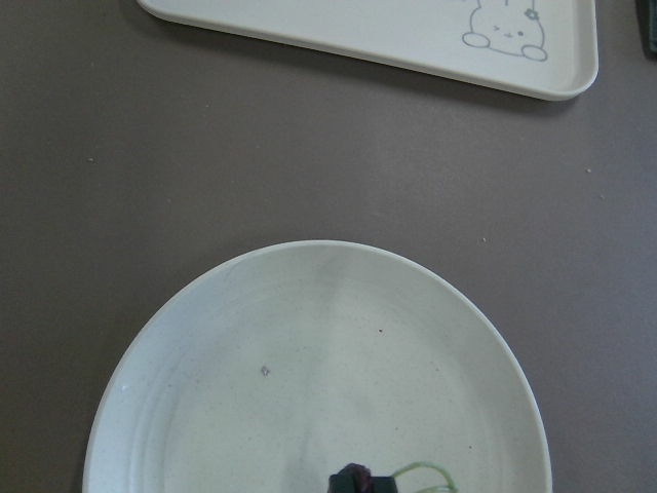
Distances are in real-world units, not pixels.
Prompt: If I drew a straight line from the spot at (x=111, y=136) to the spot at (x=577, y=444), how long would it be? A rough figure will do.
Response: approximately 30 cm

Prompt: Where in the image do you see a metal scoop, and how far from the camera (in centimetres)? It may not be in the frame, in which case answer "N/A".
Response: N/A

